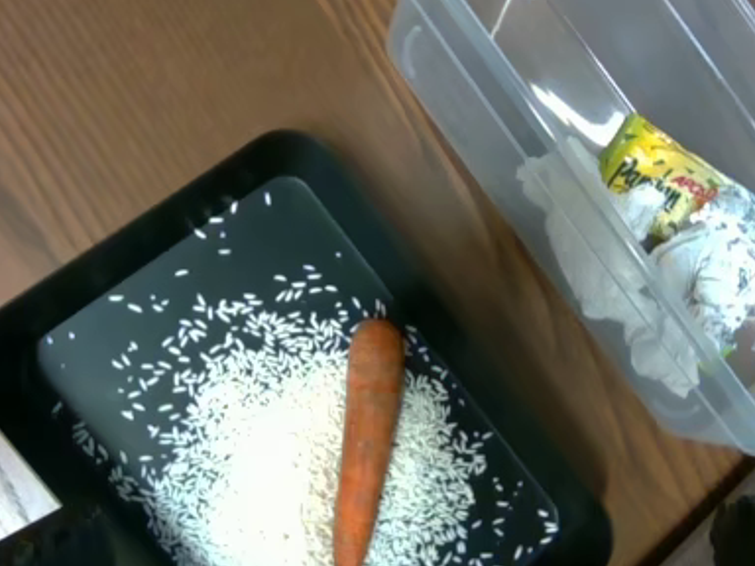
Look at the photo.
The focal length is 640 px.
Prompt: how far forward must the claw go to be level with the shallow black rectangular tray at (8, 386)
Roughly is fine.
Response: 7 inches.

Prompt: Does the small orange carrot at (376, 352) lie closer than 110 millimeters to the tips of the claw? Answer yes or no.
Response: No.

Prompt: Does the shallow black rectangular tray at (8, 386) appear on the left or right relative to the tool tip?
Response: Left.

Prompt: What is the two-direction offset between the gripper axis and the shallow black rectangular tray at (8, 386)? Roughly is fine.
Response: Left by 7 inches, down by 3 inches.

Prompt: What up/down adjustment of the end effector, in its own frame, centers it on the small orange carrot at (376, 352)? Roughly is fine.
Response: Down by 3 inches.

